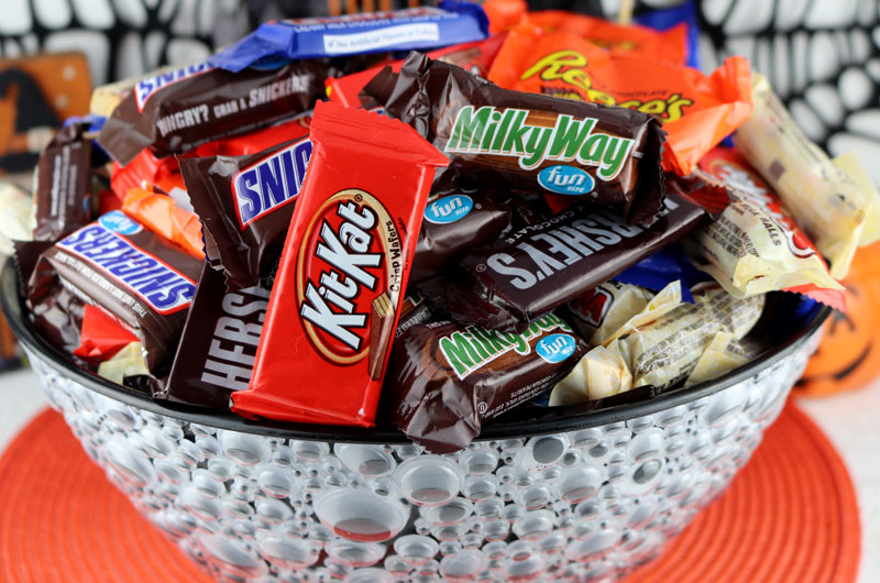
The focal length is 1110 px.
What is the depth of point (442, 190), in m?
0.329
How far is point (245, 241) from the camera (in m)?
0.306
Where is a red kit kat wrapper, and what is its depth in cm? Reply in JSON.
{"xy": [342, 272], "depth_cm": 29.0}
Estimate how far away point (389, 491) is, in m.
0.286
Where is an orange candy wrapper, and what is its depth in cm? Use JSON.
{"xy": [631, 88], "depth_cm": 37.7}
